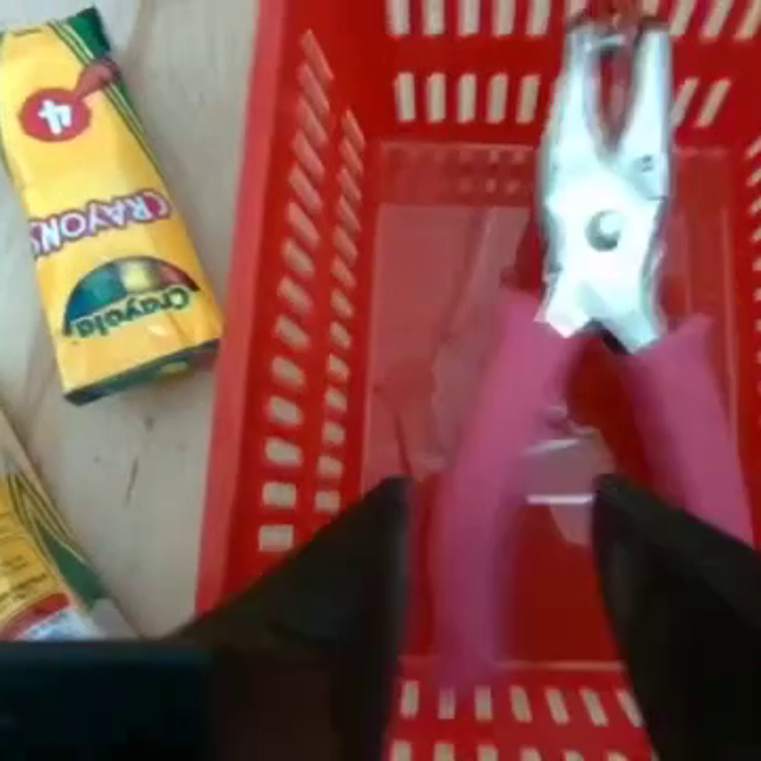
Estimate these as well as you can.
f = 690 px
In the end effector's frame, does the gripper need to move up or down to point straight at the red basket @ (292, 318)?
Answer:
up
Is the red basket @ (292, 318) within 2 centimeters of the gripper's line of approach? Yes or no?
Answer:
No.
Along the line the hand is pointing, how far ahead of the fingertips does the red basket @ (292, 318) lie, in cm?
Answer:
1.7
